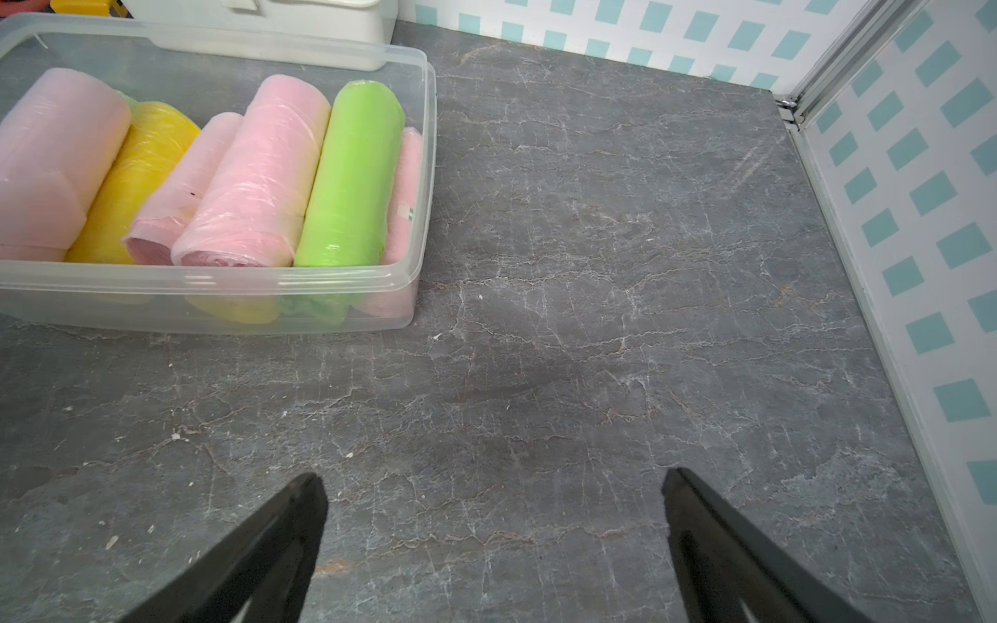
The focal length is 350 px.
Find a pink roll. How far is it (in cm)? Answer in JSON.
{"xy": [244, 230], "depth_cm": 19.1}
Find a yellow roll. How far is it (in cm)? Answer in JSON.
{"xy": [164, 133], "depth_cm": 27.0}
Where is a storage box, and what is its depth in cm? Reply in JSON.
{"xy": [209, 312], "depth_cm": 22.0}
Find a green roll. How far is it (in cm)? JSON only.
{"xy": [344, 232], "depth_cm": 20.5}
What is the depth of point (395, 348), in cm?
26.8
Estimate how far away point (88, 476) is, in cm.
21.2
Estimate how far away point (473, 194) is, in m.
0.34
